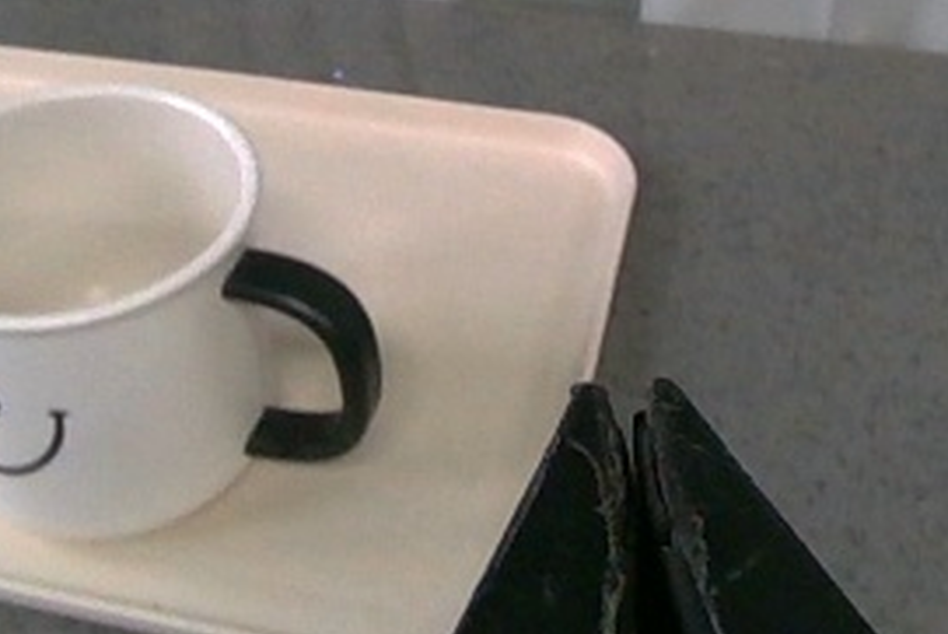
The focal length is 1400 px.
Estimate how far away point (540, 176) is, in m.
0.497
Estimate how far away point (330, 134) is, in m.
0.521
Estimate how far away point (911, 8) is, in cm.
55.8
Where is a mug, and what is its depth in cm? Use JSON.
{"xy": [75, 278], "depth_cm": 40.0}
